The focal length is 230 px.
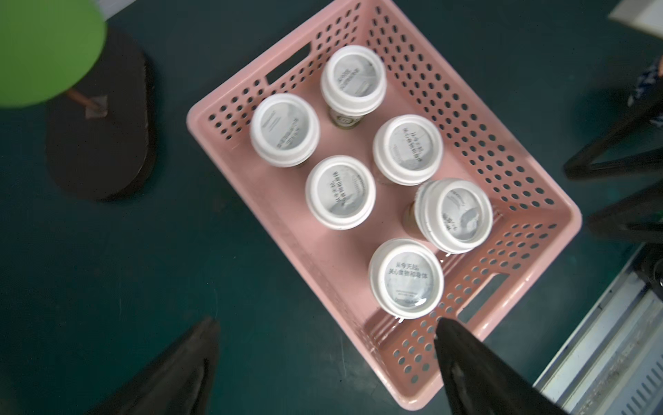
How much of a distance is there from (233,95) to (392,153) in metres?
0.174

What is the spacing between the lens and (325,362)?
0.279 m

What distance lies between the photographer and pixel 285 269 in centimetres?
29.0

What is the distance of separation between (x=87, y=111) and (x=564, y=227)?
0.554 m

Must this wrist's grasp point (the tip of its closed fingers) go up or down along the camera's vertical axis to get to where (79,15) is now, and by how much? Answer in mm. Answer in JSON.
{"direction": "up", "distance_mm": 144}

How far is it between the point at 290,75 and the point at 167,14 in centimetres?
21.4

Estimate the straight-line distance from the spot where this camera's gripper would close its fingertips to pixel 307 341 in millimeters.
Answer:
217

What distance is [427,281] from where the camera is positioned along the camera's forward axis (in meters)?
0.224

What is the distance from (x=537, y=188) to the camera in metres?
0.262

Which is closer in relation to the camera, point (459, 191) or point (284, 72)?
point (459, 191)

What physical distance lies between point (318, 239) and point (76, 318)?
297 mm

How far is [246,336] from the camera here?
0.279 m

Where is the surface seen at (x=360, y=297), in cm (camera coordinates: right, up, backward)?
(4.0, -11.2, -28.7)

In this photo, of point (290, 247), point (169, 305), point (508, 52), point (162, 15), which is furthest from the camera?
point (508, 52)

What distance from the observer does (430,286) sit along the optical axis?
0.727 feet

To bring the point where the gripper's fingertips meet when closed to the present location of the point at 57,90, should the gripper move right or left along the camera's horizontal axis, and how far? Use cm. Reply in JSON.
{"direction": "left", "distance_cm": 14.4}

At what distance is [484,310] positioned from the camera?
0.729ft

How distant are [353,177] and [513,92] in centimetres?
29.4

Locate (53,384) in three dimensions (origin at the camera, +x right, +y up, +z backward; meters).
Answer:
(-0.311, -0.194, -0.262)

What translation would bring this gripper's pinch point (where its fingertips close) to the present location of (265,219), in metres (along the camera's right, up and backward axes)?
(-0.059, 0.034, -0.124)

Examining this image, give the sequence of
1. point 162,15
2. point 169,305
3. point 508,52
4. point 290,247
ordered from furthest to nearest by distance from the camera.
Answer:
1. point 508,52
2. point 162,15
3. point 169,305
4. point 290,247

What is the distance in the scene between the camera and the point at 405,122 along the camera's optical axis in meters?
0.243

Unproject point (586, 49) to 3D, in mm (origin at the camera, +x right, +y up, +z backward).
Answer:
(397, 217, -355)

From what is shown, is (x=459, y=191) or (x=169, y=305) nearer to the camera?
(x=459, y=191)

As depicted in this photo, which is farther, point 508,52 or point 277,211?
point 508,52

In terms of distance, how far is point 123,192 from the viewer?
11.22 inches

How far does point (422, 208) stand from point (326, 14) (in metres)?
0.220
